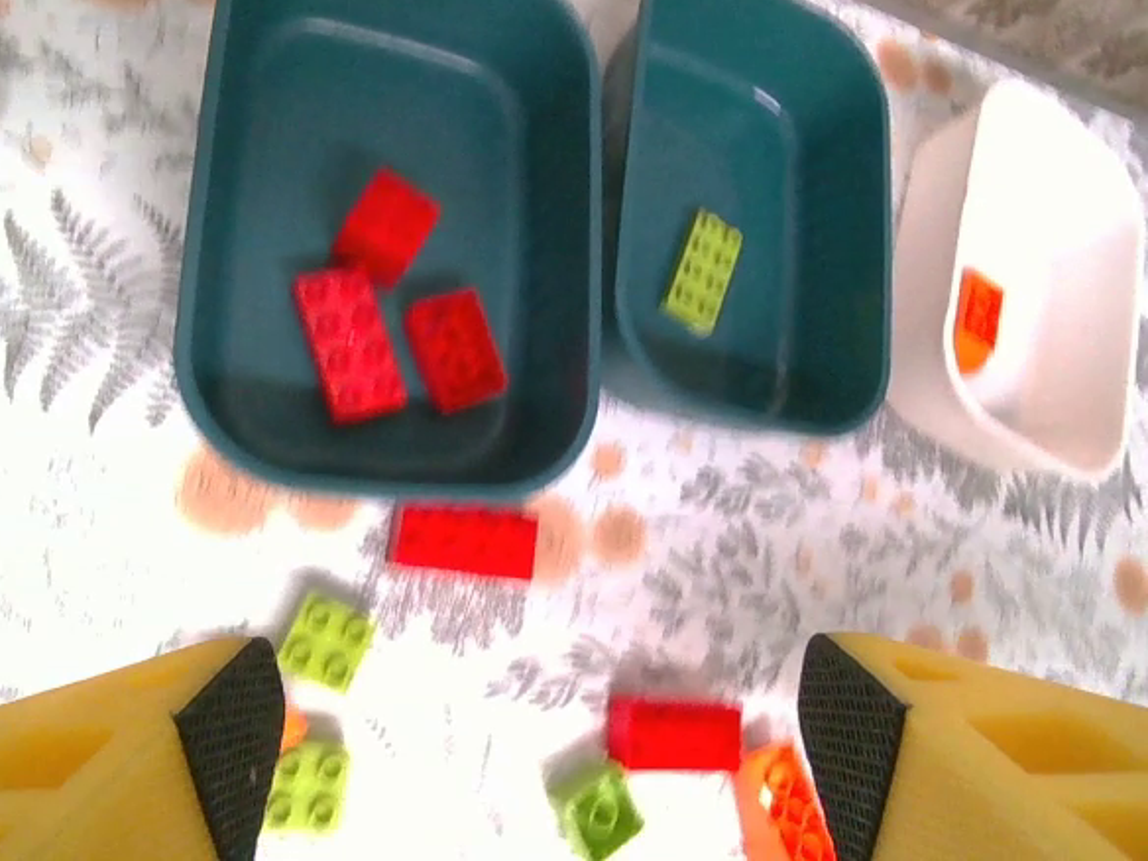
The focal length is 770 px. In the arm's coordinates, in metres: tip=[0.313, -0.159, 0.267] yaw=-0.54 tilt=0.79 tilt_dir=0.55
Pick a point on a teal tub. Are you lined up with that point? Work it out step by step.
Teal tub: at (284, 95)
Where the gripper would land, going straight down: (279, 601)
Gap right in the image ≈ -0.013 m
Gap up in the image ≈ 0.229 m
Image right, in the arm's axes = (cos(yaw), sin(yaw)) = (cos(-0.54), sin(-0.54)) = (0.858, -0.514)
Image up, in the arm's axes = (-sin(yaw), cos(yaw)) = (0.514, 0.858)
Move = gap right × image right + gap up × image up = -0.013 × (0.858, -0.514) + 0.229 × (0.514, 0.858) = (0.107, 0.203) m
Goal = tip + move = (0.313, -0.159) + (0.107, 0.203) = (0.420, 0.044) m
Length of the move = √(0.107² + 0.203²) = 0.229 m
Lined up (within 0.02 m)? 0.229 ≥ 0.02, so no
